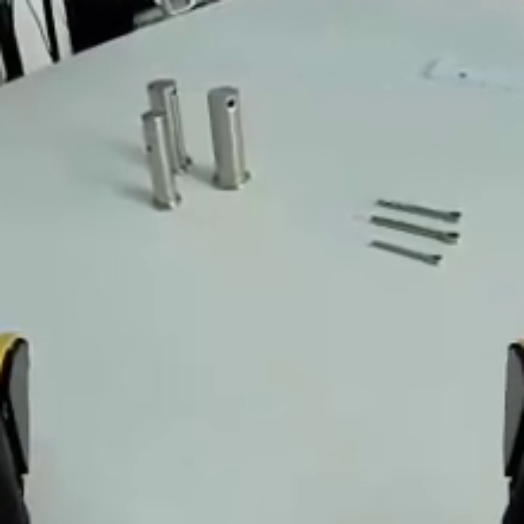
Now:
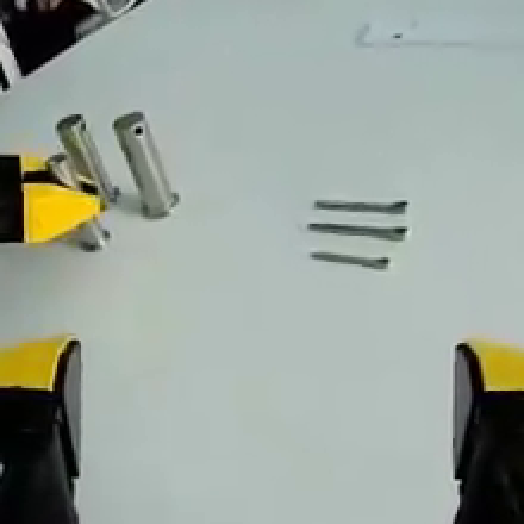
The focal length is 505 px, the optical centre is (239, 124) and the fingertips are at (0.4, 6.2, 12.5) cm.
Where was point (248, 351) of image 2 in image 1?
[308, 315]
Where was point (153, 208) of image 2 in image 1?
[224, 180]
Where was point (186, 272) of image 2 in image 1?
[254, 240]
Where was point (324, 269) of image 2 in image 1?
[381, 257]
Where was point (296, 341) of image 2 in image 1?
[352, 313]
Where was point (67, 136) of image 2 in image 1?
[158, 97]
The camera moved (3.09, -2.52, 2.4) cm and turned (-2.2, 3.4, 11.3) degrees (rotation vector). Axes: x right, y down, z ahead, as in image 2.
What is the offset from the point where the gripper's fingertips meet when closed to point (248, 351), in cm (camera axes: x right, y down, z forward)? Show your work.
Match in image 1: (308, 315)
Lens distortion: too large to triangulate
Depth: about 20.5 cm
Right of the camera: about 0.4 cm
Down from the camera: about 9.9 cm
From the fingertips = (right, down, depth) - fingertips = (0.4, 9.9, 20.5) - (0.4, 6.2, 12.5) = (0.0, 3.7, 8.0) cm
If I closed now, would that point be between the fingertips? no
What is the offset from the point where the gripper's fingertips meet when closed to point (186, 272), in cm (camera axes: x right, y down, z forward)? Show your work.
Match in image 1: (254, 240)
Lens distortion: small
With the camera's turn undone = (254, 240) rotated by (2.2, -3.4, -11.3) degrees = (245, 218)
Shift in x = 245 - 186 = 59 px
Pixels from centre = 245 - 239 = 6 px
Depth = (focal length * move right - pixels from centre * move ahead) / shift = (505 * 3.09 - 6 * 2.4) / 59 = (1560.45 - 14.4) / 59 = 1546.05 / 59 = 26.2 cm
Right of the camera: about -2.8 cm
Down from the camera: about 8.0 cm
From the fingertips = (right, down, depth) - fingertips = (-2.8, 8.0, 26.2) - (0.4, 6.2, 12.5) = (-3.2, 1.8, 13.7) cm
If I closed now, would that point be between the fingertips? no
